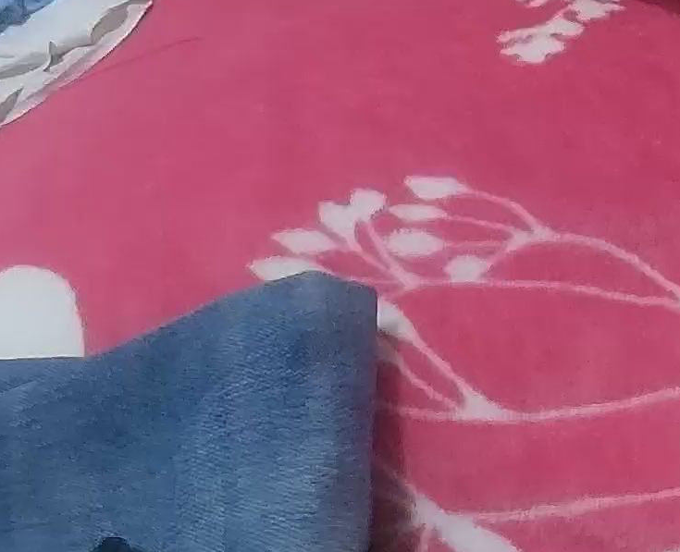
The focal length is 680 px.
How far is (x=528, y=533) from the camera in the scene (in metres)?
0.138

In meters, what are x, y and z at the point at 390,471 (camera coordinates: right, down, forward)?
(0.013, 0.046, 0.159)

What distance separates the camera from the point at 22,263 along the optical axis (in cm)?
27.3

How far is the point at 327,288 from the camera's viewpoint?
0.452 feet

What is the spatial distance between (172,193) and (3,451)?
136 mm

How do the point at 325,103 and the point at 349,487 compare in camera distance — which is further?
the point at 325,103

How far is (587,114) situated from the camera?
0.692 ft

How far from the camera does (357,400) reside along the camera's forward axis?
0.129 metres

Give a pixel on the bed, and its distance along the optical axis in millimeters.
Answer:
(513,143), 214 millimeters

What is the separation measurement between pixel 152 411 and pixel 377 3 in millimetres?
245

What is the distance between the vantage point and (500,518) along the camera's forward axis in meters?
0.142

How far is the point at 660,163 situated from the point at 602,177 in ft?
0.062

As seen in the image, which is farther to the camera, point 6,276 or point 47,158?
point 47,158

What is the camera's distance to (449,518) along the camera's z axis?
146 millimetres

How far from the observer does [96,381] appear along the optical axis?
14.9 cm

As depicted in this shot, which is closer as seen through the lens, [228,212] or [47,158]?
[228,212]

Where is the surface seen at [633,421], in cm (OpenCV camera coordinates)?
(6.8, 3.0, 14.6)

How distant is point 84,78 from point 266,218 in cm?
21.6

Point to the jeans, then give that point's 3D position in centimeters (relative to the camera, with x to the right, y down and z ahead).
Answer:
(88,458), at (-5.6, 4.0, 14.3)
